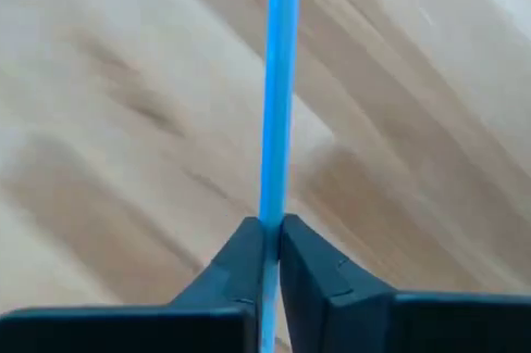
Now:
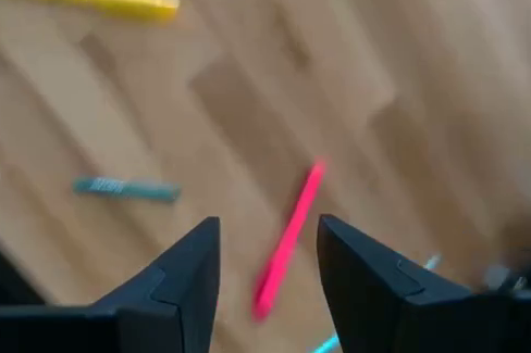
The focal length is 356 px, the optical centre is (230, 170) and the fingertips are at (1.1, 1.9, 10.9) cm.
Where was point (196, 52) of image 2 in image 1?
out of view
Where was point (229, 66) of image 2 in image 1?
[51, 151]
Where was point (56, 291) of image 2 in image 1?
out of view
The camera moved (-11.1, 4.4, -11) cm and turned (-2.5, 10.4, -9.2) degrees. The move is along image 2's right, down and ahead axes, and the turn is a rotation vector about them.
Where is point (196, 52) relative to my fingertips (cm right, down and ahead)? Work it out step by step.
In image 1: out of view, so can't triangulate
Depth by eye ≈ 25.6 cm
Right of the camera = (x - centre x) · depth / focal length = (196 - 230) · 25.6 / 356 = -2.4 cm
Down from the camera = (y - centre y) · depth / focal length = (52 - 170) · 25.6 / 356 = -8.5 cm
From the fingertips = (right, down, depth) - fingertips = (-2.4, -8.5, 25.6) - (1.1, 1.9, 10.9) = (-3.5, -10.4, 14.7) cm
Would the fingertips close on that exact spot? no
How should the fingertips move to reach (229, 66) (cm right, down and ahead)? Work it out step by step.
In image 1: (51, 151)
Lens distortion: small
With the camera's turn undone = (51, 151) rotated by (2.5, -10.4, 9.2) degrees = (-33, 95)
Shift in x = -33 - 229 = -262 px
Pixels from centre = -33 - 230 = -263 px
Depth = (focal length · move right - pixels from centre · move ahead) / shift = (356 · (-11.1) - (-263) · (-11)) / (-262) = (-3951.6 - 2893) / (-262) = -6844.6 / (-262) = 26.1 cm
Right of the camera = (x - centre x) · depth / focal length = (229 - 230) · 26.1 / 356 = -0.1 cm
Down from the camera = (y - centre y) · depth / focal length = (66 - 170) · 26.1 / 356 = -7.6 cm
From the fingertips = (right, down, depth) - fingertips = (-0.1, -7.6, 26.1) - (1.1, 1.9, 10.9) = (-1.2, -9.5, 15.2) cm
Would the fingertips close on that exact spot? no
